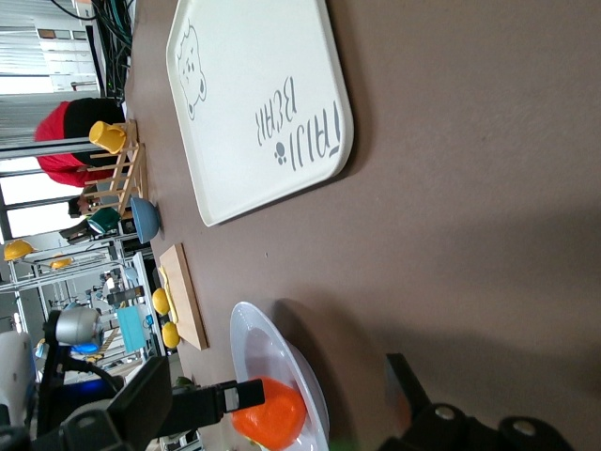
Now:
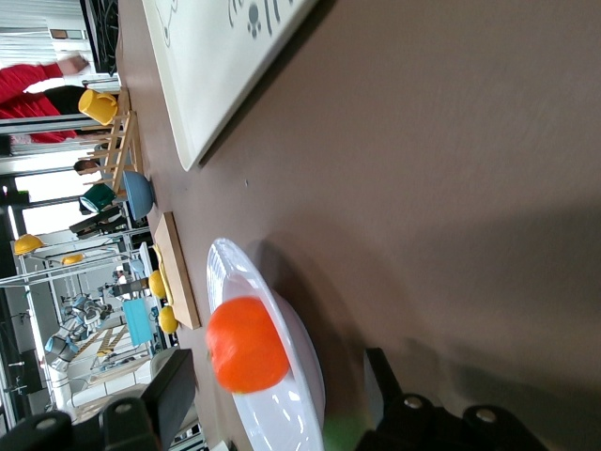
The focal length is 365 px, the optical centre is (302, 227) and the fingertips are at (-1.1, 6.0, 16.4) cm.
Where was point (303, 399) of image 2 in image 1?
[319, 439]
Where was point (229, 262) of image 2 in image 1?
[252, 321]
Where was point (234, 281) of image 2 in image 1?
[256, 336]
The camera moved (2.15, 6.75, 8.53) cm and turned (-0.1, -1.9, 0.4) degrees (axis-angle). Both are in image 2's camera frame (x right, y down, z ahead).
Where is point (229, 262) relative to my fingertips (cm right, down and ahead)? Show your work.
In image 1: (252, 321)
Lens distortion: small
Corrected for the turn = (252, 321) rotated by (0.1, 1.9, -0.4) degrees = (265, 320)
Shift in y = 320 - 262 = 58 px
Pixels from centre = 320 - 227 = 93 px
Depth = (focal length × move down - pixels from centre × move ahead) / shift = (365 × 6.75 - 93 × 8.53) / 58 = (2463.75 - 793.29) / 58 = 1670.46 / 58 = 28.8 cm
Right of the camera = (x - centre x) × depth / focal length = (229 - 302) × 28.8 / 365 = -5.8 cm
Down from the camera = (y - centre y) × depth / focal length = (262 - 227) × 28.8 / 365 = 2.8 cm
From the fingertips = (right, down, depth) - fingertips = (-5.8, 2.8, 28.8) - (-1.1, 6.0, 16.4) = (-4.7, -3.2, 12.4) cm
Would closing now pinch that exact spot? no
